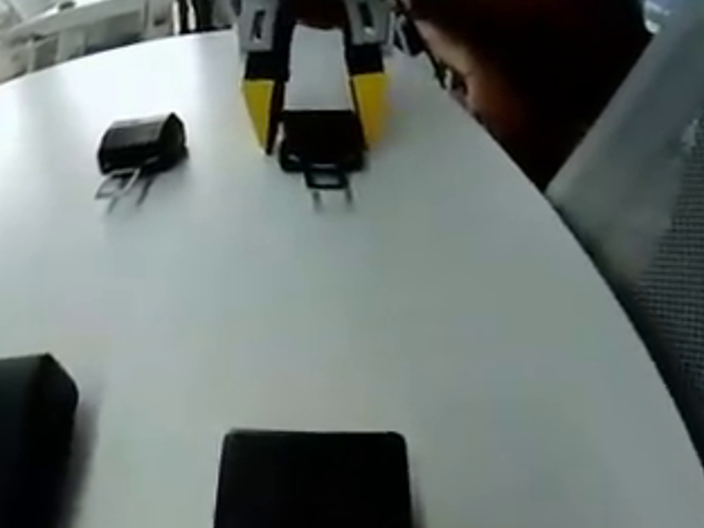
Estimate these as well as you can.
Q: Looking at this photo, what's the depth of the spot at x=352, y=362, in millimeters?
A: 173
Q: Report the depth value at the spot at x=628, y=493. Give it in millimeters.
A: 139
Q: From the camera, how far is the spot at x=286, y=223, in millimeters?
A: 238
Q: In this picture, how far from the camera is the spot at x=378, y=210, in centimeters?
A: 25.2
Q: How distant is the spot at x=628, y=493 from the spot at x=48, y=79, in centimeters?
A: 71.7
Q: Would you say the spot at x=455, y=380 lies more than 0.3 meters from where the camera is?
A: No.
